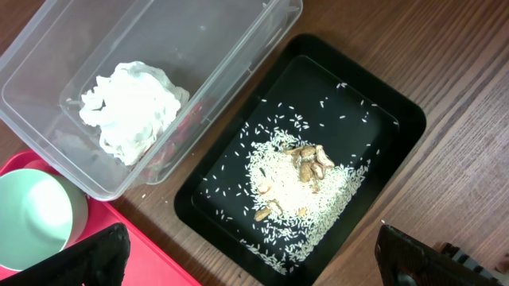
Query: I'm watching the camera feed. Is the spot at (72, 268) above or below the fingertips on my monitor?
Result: below
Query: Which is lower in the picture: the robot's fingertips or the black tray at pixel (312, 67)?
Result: the robot's fingertips
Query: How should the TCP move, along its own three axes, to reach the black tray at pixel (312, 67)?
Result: right by 0.077 meters, up by 0.020 meters and forward by 0.276 meters
